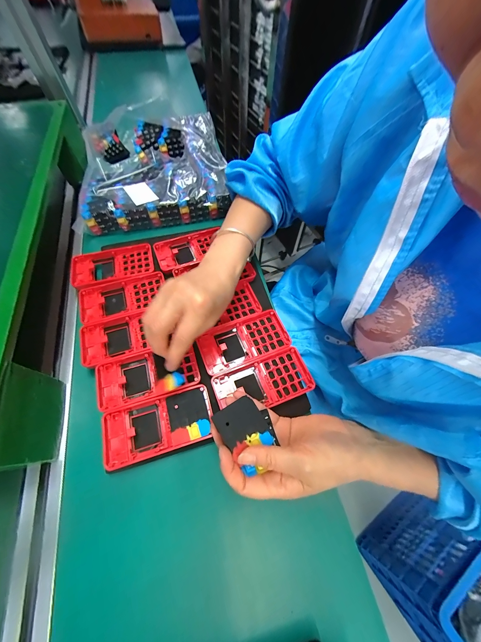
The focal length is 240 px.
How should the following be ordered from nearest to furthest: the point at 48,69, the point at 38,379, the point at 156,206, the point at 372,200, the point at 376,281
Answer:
1. the point at 376,281
2. the point at 372,200
3. the point at 38,379
4. the point at 156,206
5. the point at 48,69

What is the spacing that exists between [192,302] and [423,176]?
207mm

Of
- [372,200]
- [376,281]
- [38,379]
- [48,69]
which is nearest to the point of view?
[376,281]

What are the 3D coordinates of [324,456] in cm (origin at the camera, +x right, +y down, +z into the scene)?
(7.4, 11.9, 21.1)

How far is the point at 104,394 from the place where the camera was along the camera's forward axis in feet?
0.976

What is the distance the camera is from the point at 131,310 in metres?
0.350

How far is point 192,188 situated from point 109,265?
204 millimetres

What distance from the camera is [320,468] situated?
207 mm

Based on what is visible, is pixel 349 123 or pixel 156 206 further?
pixel 156 206

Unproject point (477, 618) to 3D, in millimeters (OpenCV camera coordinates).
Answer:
(582, 730, 587)

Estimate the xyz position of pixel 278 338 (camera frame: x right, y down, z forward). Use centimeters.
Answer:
(5.4, 2.4, 34.2)

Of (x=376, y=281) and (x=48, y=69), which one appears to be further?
(x=48, y=69)

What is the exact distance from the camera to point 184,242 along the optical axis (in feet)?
1.374

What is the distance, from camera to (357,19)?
53.8 cm

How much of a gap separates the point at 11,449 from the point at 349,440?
321 millimetres

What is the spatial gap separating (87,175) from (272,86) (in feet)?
1.559

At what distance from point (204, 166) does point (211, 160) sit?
29 mm

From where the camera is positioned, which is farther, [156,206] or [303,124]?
[156,206]

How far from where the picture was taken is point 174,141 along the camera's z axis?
539 millimetres

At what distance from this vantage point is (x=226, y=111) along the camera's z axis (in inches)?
33.79

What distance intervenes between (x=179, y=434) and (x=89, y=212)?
0.389 meters

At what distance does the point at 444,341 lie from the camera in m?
0.202

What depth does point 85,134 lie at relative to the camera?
1.794 ft
